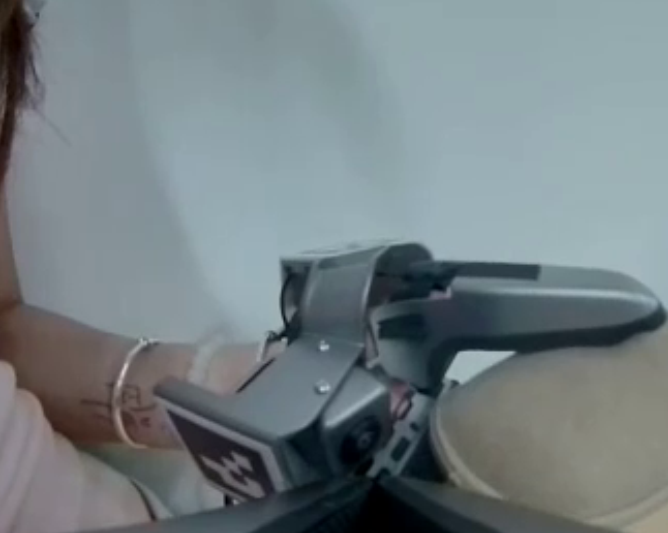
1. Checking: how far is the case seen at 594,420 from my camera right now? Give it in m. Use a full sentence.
The distance between the camera and the case seen at 594,420 comes out to 0.079m.
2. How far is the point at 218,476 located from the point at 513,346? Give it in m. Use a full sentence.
The Euclidean distance from the point at 218,476 to the point at 513,346 measures 0.137m.
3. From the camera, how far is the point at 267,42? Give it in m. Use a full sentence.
In camera coordinates, the point at 267,42 has a depth of 0.276m.
